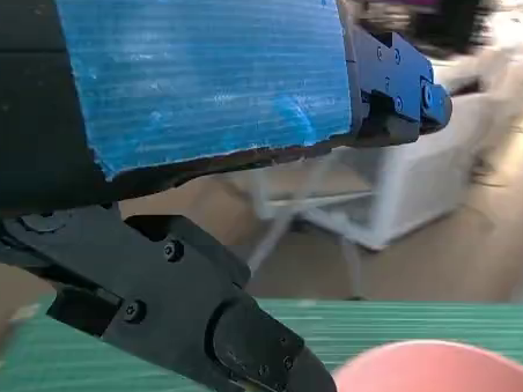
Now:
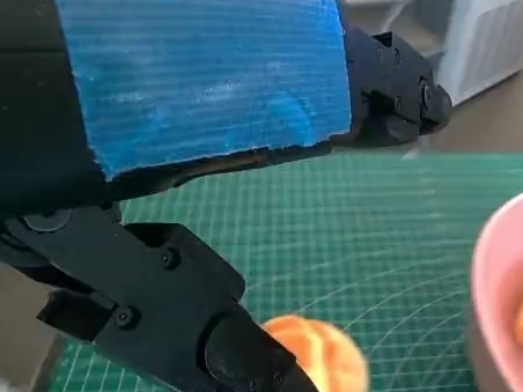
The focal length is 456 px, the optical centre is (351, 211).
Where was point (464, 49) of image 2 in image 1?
[396, 191]
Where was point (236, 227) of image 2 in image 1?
[121, 370]
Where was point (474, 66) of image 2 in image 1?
[407, 206]
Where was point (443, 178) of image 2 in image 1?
[331, 326]
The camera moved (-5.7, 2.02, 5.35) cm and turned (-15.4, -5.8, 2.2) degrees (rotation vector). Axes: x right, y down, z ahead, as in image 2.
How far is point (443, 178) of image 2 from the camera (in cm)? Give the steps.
Match in image 1: (331, 326)
Lens distortion: small
Corrected for the turn = (331, 326) rotated by (15.4, 5.8, -2.2) degrees = (379, 201)
Parallax in x = 379 − 443 = -64 px
Pixels from centre = 379 − 351 = 28 px
Depth = (focal length × move right − pixels from centre × move ahead) ÷ parallax = (456 × (-5.7) − 28 × 5.35) ÷ (-64) = (-2599.2 − 149.8) ÷ (-64) = -2749 ÷ (-64) = 43.0 cm
